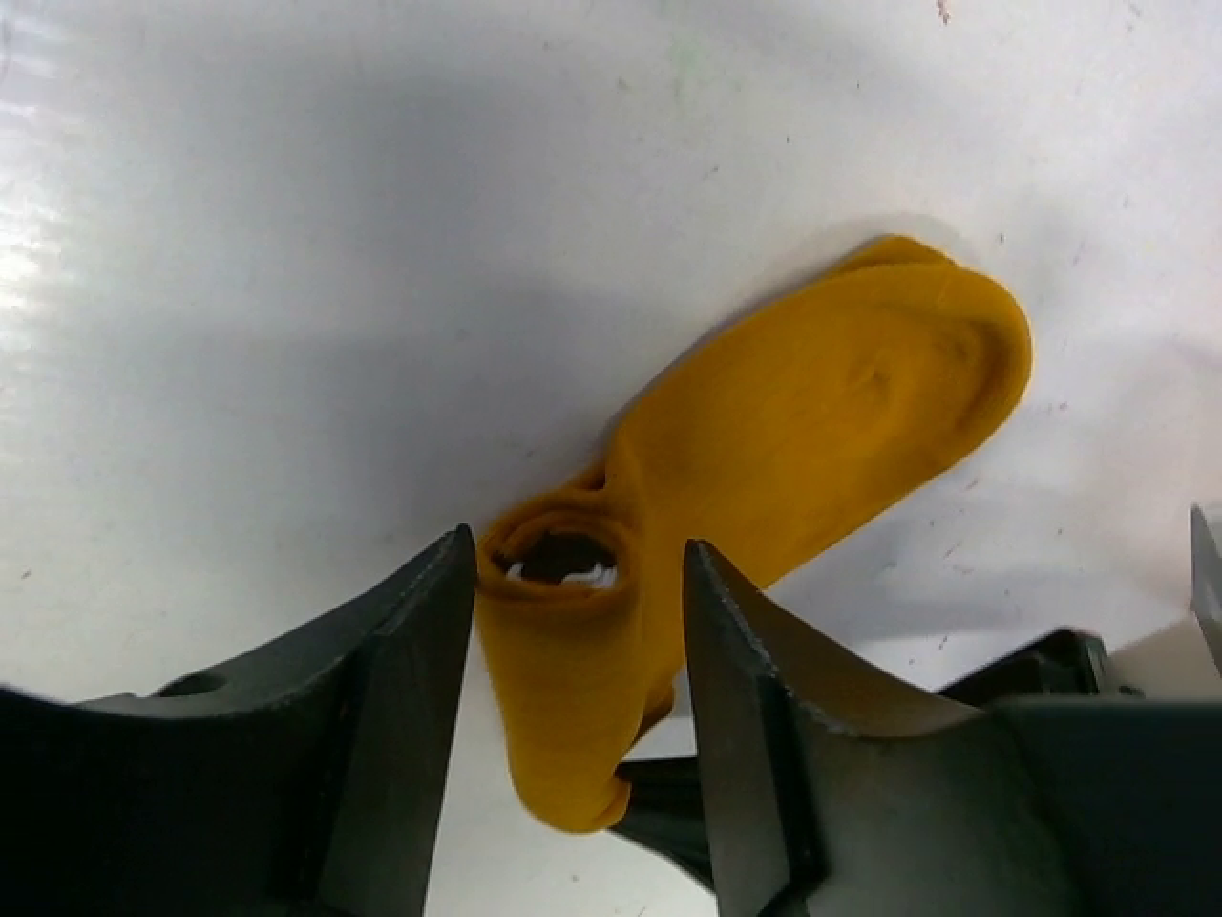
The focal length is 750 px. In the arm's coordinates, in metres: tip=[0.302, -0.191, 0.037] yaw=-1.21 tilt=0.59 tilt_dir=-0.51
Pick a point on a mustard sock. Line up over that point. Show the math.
Mustard sock: pixel (846, 392)
Going straight down, the gripper lands at: (524, 482)
Error right in the image ≈ 0.086 m
Error up in the image ≈ 0.009 m
Image right, in the arm's axes = (cos(yaw), sin(yaw)) = (cos(-1.21), sin(-1.21)) = (0.353, -0.936)
Image up, in the arm's axes = (-sin(yaw), cos(yaw)) = (0.936, 0.353)
Move = error right * image right + error up * image up = 0.086 * (0.353, -0.936) + 0.009 * (0.936, 0.353) = (0.039, -0.077) m
New position = tip + move = (0.302, -0.191) + (0.039, -0.077) = (0.341, -0.268) m
Distance to move = sqrt(0.039^2 + (-0.077)^2) = 0.086 m
Lined up already (within 0.02 m)? 0.086 >= 0.02, so no
